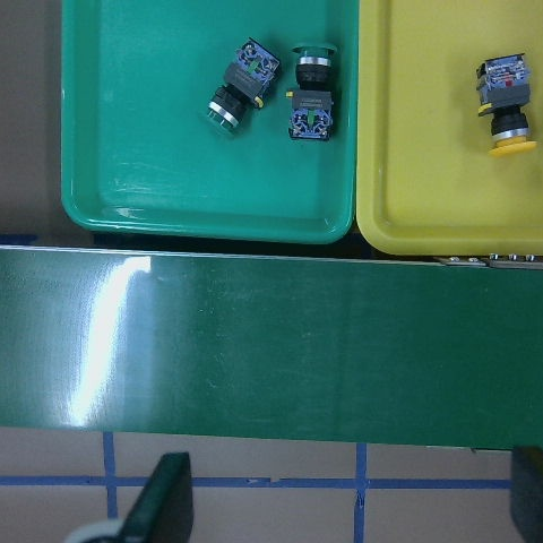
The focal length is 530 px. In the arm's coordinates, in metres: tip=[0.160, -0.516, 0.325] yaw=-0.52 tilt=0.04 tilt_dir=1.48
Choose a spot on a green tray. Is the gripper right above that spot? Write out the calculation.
Green tray: pixel (146, 164)
Where the gripper would land: (331, 320)
Offset right in the image ≈ -0.160 m
Offset up in the image ≈ 0.135 m
Image right, in the arm's axes = (cos(yaw), sin(yaw)) = (cos(-0.52), sin(-0.52)) = (0.868, -0.497)
Image up, in the arm's axes = (-sin(yaw), cos(yaw)) = (0.497, 0.868)
Move = offset right × image right + offset up × image up = -0.160 × (0.868, -0.497) + 0.135 × (0.497, 0.868) = (-0.072, 0.197) m
Goal = tip + move = (0.160, -0.516) + (-0.072, 0.197) = (0.088, -0.319) m
Distance to move = √((-0.072)² + 0.197²) = 0.210 m
Lined up (within 0.02 m)? 0.210 ≥ 0.02, so no
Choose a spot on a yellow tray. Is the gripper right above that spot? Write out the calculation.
Yellow tray: pixel (433, 195)
Where the gripper would land: (331, 320)
Offset right in the image ≈ 0.096 m
Offset up in the image ≈ 0.101 m
Image right, in the arm's axes = (cos(yaw), sin(yaw)) = (cos(-0.52), sin(-0.52)) = (0.868, -0.497)
Image up, in the arm's axes = (-sin(yaw), cos(yaw)) = (0.497, 0.868)
Move = offset right × image right + offset up × image up = 0.096 × (0.868, -0.497) + 0.101 × (0.497, 0.868) = (0.134, 0.040) m
Goal = tip + move = (0.160, -0.516) + (0.134, 0.040) = (0.294, -0.476) m
Distance to move = √(0.134² + 0.040²) = 0.140 m
Lined up (within 0.02 m)? 0.140 ≥ 0.02, so no
